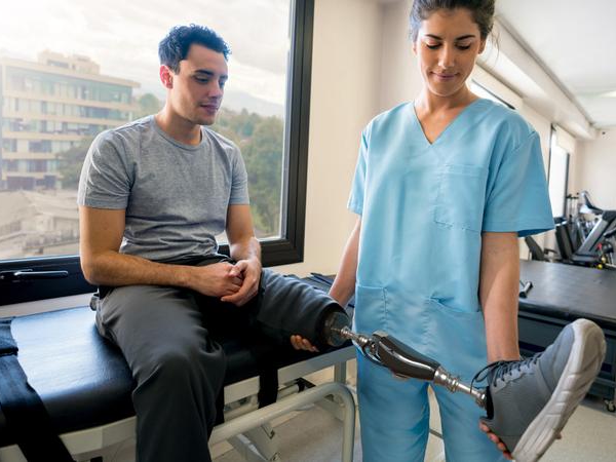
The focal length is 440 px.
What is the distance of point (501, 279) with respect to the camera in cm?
91

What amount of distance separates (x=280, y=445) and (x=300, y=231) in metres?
1.01

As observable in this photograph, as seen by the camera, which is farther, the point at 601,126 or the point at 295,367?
the point at 601,126

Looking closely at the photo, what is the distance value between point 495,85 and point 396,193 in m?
3.28

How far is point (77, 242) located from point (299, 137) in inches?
44.3

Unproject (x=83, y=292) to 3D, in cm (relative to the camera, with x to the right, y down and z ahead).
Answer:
(-78, 21, 155)

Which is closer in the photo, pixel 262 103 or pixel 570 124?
pixel 262 103

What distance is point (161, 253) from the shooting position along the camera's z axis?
4.12ft

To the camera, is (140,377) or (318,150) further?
(318,150)

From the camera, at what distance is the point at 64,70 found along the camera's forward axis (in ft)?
5.05

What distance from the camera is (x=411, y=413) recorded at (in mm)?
1019

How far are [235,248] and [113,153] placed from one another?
496mm

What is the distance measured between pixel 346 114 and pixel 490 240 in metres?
1.68

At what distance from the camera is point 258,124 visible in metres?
2.17

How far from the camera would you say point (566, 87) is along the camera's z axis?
5.07m

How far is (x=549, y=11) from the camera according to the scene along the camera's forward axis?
2996mm

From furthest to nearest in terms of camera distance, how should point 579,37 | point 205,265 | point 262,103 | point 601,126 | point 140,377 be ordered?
1. point 601,126
2. point 579,37
3. point 262,103
4. point 205,265
5. point 140,377

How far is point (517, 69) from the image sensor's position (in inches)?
143

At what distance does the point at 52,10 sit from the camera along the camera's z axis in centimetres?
150

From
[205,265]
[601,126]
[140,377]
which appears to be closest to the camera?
[140,377]

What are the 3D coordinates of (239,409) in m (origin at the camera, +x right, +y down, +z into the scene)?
(-0.16, 0.43, 1.07)

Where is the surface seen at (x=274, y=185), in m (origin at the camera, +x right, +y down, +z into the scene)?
(-0.17, -0.24, 2.26)

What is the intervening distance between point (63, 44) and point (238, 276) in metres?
1.06
